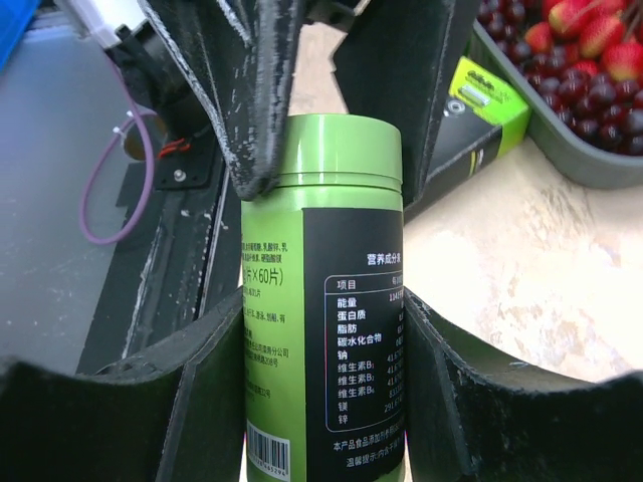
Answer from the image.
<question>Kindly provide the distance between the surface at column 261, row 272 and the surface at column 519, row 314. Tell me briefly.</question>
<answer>29.9 cm</answer>
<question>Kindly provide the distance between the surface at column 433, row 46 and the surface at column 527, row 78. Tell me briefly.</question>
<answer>35.6 cm</answer>
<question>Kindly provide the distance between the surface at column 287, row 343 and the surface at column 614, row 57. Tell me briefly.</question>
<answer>45.0 cm</answer>
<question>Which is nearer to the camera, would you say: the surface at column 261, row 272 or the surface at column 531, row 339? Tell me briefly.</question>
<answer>The surface at column 261, row 272.</answer>
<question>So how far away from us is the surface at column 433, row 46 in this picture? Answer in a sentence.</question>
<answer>I'd say 11.9 cm.</answer>
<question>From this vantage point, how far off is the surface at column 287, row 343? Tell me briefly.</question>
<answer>Close to 10.0 cm.</answer>
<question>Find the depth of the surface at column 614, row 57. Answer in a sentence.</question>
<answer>It's about 37.8 cm away.</answer>
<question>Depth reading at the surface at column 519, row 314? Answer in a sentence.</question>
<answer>Its depth is about 33.6 cm.</answer>
